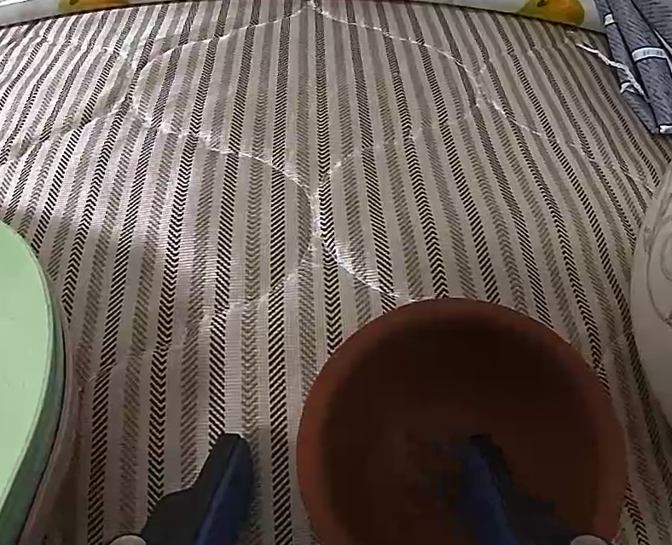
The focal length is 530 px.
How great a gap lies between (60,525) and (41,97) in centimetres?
17.5

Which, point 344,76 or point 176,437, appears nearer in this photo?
point 176,437

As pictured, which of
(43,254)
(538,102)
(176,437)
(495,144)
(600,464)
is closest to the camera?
(600,464)

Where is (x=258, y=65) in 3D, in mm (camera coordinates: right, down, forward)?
(-33, -89, 210)

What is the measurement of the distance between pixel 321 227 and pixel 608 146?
0.136 meters

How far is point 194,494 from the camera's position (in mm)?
88

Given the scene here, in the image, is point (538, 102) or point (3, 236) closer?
point (3, 236)

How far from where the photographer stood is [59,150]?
17.6 centimetres

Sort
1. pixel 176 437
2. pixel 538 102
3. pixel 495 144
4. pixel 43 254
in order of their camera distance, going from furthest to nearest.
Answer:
pixel 538 102 > pixel 495 144 > pixel 43 254 > pixel 176 437

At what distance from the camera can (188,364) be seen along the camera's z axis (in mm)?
134

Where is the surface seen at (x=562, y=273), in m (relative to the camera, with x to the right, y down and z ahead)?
(0.074, 0.000, 0.161)

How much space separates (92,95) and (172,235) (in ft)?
0.297

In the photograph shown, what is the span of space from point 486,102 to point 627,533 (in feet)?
0.569

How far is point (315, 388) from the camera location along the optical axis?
0.344ft

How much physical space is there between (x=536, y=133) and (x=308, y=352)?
137 millimetres

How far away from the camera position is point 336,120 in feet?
0.631

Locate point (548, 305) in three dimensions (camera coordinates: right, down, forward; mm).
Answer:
(66, 10, 153)

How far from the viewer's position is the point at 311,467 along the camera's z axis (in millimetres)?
95

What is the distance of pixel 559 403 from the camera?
0.111m

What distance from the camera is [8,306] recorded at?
0.354 feet

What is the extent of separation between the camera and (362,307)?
0.486ft

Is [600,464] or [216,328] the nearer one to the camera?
[600,464]

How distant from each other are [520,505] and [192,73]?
0.652ft
